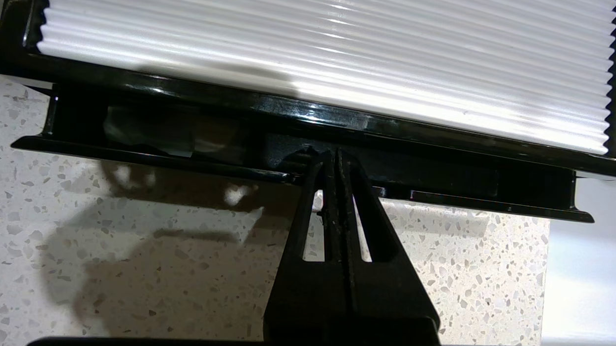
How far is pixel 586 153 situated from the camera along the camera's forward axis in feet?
0.402

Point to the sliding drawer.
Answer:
[148,157]

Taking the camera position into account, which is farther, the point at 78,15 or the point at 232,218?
the point at 232,218

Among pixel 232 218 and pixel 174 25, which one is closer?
pixel 174 25

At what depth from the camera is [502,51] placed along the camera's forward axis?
0.118 m

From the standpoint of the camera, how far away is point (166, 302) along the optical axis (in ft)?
0.502

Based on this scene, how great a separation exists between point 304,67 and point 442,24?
5.3 cm

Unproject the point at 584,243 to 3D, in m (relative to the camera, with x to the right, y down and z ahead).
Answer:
(0.310, 0.079, 0.355)

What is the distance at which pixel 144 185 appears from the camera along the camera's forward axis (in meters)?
0.154

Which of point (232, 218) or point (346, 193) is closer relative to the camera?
point (346, 193)

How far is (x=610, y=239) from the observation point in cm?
36.2

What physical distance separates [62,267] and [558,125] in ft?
0.717

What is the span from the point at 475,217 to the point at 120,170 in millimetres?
191

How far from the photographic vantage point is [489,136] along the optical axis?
0.374ft

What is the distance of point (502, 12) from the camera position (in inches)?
4.65

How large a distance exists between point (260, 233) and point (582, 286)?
39.2 cm

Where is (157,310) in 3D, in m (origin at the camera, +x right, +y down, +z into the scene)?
(-0.072, 0.066, 0.152)

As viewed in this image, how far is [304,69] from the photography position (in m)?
0.103
